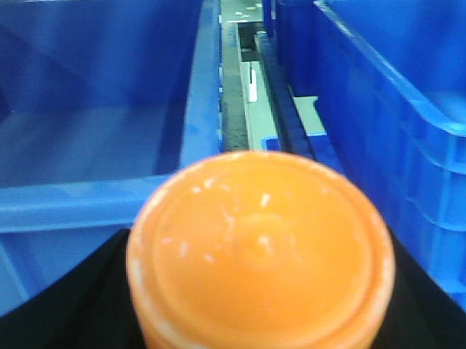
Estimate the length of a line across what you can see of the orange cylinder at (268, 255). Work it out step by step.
Physical span ≈ 5.1 cm
Opposite edges: (127, 255), (393, 255)
Span in pixels = 393 − 127 = 266 px
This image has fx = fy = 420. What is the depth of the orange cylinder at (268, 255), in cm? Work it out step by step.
Depth = focal length × physical span / span in pixels = 420 × 5.1 / 266 = 8.1 cm
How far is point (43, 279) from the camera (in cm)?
22.2
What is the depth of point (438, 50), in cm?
64.1
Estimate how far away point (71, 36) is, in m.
0.600
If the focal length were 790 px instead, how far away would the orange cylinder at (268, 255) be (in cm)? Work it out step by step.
Depth = focal length × physical span / span in pixels = 790 × 5.1 / 266 = 15.1 cm
